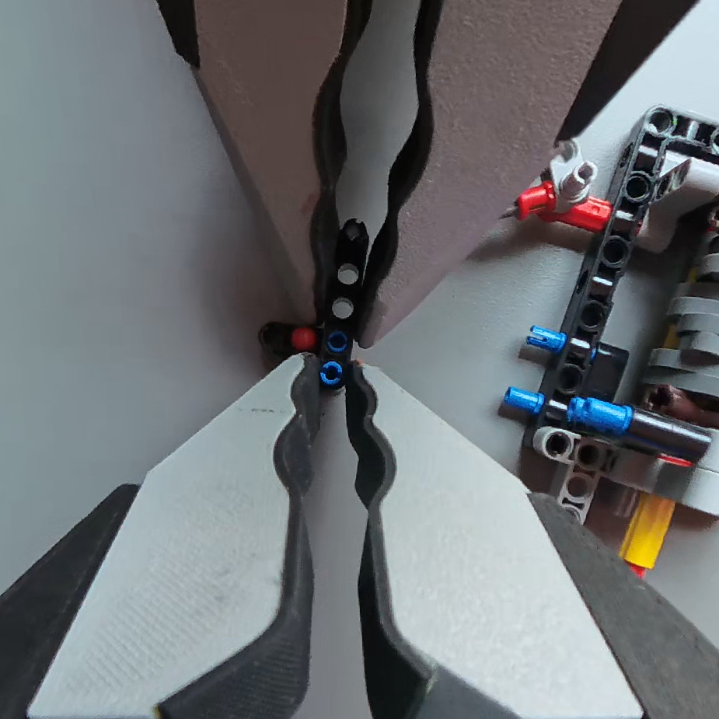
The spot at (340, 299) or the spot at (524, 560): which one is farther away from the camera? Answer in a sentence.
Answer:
Comparing the spot at (524, 560) and the spot at (340, 299), the more distant object is the spot at (340, 299).
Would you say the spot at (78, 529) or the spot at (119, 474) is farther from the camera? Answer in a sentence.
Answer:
Between the spot at (78, 529) and the spot at (119, 474), the greater distance from the camera belongs to the spot at (119, 474).
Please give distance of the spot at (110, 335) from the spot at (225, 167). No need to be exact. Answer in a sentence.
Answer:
From the spot at (110, 335) to the spot at (225, 167) it is 5 cm.
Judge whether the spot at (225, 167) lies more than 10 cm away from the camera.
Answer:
yes
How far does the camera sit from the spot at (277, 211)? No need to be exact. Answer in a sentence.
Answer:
The spot at (277, 211) sits 12 cm from the camera.
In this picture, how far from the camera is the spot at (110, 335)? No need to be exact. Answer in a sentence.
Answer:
The distance from the camera to the spot at (110, 335) is 16 cm.
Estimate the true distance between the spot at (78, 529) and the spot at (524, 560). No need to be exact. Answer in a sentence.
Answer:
A string stretched from the spot at (78, 529) to the spot at (524, 560) would measure 6 cm.
